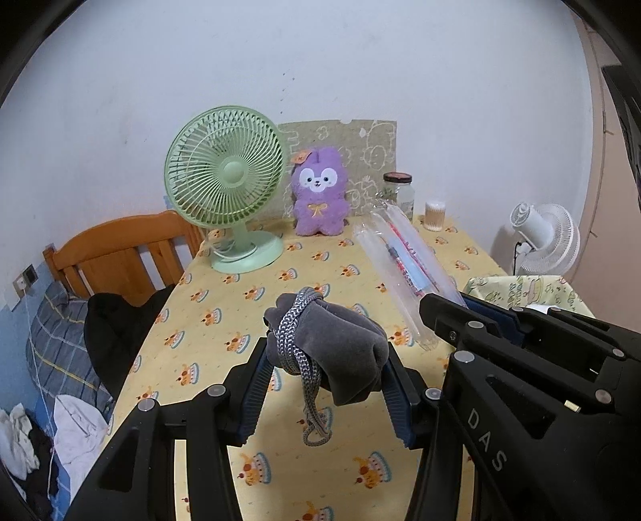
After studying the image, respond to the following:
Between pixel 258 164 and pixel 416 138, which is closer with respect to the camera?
pixel 258 164

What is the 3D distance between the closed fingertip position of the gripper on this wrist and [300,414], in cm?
16.5

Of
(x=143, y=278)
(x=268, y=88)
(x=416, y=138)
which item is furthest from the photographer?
(x=143, y=278)

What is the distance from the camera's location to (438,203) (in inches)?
22.55

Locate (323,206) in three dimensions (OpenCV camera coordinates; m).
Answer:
(0.000, -0.174, 0.566)

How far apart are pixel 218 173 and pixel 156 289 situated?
2.226 feet

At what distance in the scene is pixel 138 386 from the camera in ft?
0.862

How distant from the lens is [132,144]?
0.487 m

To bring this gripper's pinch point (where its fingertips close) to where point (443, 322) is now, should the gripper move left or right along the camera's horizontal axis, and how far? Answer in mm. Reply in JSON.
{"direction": "right", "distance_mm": 57}

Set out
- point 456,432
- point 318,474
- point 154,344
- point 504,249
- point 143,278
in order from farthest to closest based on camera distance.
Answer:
point 504,249, point 143,278, point 154,344, point 318,474, point 456,432

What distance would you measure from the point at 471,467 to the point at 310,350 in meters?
0.245

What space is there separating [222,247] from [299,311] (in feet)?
1.625

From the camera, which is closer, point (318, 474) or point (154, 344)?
point (318, 474)

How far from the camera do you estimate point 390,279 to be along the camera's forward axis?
153 millimetres

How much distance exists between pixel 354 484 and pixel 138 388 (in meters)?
0.314

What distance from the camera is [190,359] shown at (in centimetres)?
31.1

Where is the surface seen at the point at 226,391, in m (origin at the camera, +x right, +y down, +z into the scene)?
(-0.034, 0.039, 0.075)

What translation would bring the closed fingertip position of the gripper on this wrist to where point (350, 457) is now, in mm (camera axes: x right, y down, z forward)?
(28, 143, 70)

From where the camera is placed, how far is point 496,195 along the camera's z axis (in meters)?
0.674

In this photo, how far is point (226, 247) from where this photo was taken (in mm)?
532

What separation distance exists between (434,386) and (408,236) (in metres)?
0.206

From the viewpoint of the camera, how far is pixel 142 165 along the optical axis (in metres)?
0.531

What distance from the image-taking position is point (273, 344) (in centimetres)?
9.9

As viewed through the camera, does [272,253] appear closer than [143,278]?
Yes

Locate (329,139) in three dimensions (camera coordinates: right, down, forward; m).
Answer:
(0.017, -0.371, 0.574)

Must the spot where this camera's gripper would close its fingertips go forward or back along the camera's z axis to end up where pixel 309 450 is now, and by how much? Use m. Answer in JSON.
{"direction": "forward", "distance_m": 0.079}

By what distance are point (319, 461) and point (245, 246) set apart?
1.493ft
